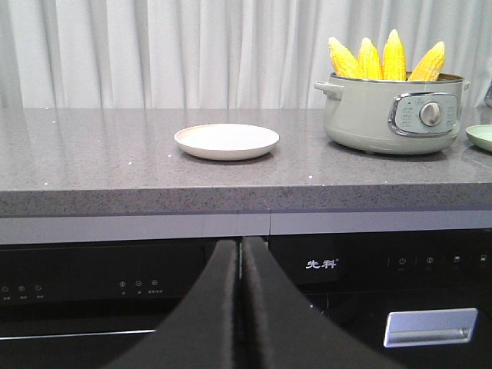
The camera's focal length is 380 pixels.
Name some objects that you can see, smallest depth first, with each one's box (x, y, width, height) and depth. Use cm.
1. gray electric pot: [314, 73, 155, 82]; 66.1 cm
2. yellow corn cob: [328, 37, 36, 41]; 73.4 cm
3. yellow corn cob: [408, 42, 37, 39]; 74.3 cm
4. white plate: [175, 124, 104, 37]; 75.4 cm
5. yellow corn cob: [383, 29, 23, 52]; 79.0 cm
6. yellow corn cob: [358, 38, 25, 41]; 80.3 cm

